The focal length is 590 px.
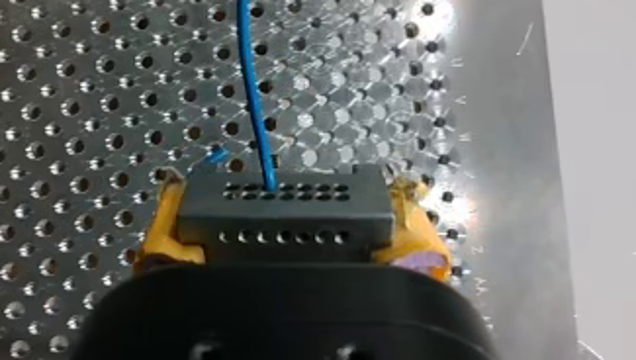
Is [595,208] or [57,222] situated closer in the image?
[57,222]

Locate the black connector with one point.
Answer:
(282, 206)

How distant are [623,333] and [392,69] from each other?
0.20m

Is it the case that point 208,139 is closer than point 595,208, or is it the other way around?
point 208,139

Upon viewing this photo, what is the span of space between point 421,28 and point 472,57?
0.104ft

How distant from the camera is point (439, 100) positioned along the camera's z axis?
0.32 metres

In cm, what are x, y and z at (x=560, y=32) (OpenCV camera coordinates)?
(13.3, -8.1, 33.3)

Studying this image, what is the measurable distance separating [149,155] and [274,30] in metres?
0.09

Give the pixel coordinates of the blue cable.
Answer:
[247, 53]

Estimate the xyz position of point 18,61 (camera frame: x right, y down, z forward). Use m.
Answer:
(-0.154, -0.061, 0.296)

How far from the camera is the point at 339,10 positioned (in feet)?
1.02

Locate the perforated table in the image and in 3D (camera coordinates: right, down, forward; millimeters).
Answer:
[18, 73], at (-154, -55, 296)

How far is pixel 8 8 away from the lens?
296 mm

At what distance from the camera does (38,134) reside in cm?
29.7

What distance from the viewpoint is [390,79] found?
315mm

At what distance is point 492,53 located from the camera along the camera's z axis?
322mm

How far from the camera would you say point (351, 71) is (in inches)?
12.30

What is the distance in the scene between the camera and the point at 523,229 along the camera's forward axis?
1.070 feet

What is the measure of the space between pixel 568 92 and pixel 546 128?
2.6 centimetres
